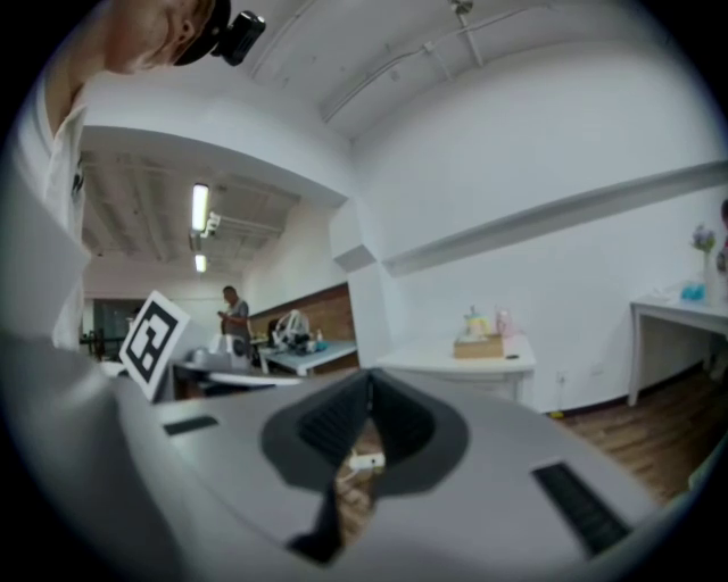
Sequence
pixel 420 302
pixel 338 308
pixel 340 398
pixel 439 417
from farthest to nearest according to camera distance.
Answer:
pixel 338 308 → pixel 420 302 → pixel 340 398 → pixel 439 417

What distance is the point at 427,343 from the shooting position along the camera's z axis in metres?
1.140

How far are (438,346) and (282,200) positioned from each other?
3.086m

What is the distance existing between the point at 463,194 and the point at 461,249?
1.287 feet

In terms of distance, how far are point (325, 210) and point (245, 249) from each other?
10.632 ft

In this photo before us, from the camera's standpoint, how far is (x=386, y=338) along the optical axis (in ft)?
4.556

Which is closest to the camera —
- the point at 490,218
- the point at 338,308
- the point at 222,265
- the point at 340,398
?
the point at 340,398

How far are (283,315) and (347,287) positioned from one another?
6.201 ft

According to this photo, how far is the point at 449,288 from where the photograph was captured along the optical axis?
1235 millimetres

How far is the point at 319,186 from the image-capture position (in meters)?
1.332

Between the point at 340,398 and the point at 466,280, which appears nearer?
the point at 340,398

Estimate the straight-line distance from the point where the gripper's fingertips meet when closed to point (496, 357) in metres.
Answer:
0.801

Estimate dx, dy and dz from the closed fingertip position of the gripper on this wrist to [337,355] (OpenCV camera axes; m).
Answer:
(-0.268, 0.559, 1.379)

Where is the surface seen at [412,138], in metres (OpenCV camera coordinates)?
(0.403, -1.353, 1.227)

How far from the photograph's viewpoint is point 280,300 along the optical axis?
9.763 ft

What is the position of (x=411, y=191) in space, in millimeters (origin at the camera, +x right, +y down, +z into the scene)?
(355, -788, 1267)

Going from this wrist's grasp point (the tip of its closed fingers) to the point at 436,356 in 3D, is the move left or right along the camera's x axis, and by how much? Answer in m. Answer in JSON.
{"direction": "right", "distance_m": 0.376}

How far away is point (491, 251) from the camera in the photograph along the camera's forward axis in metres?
1.031

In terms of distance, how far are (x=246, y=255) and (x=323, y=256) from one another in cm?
364.5

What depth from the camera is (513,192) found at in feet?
2.600

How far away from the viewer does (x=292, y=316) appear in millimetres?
1799

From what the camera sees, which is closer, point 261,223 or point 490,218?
point 490,218

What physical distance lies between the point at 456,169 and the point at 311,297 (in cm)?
233.9

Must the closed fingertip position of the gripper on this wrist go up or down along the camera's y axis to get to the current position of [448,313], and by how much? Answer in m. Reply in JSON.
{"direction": "down", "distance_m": 0.140}

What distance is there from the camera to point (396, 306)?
150.3 cm

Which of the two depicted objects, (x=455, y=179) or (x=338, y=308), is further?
(x=338, y=308)

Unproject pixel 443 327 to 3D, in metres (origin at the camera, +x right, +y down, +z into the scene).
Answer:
(0.593, 0.314, 1.265)
